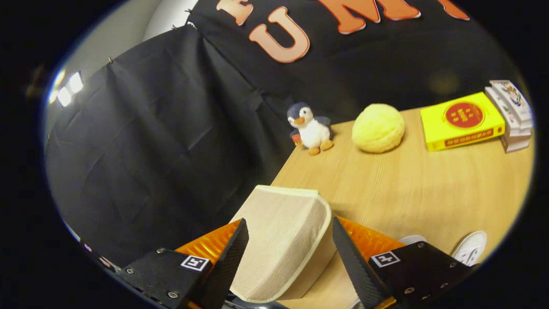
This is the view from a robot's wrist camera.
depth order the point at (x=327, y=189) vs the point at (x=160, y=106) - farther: the point at (x=160, y=106)
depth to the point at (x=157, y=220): 66.0 cm
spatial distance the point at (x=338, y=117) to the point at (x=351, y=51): 40.1 cm
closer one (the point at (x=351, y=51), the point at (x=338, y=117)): the point at (x=351, y=51)
